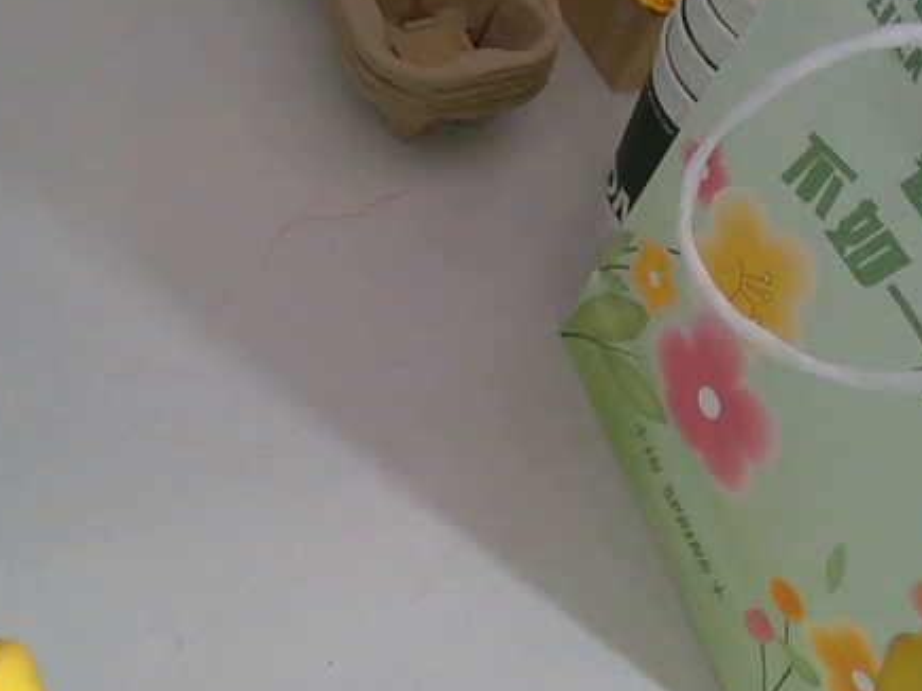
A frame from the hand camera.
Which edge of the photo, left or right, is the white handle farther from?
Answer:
Left.
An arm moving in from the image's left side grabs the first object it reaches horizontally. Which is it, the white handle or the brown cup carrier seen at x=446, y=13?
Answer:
The brown cup carrier.
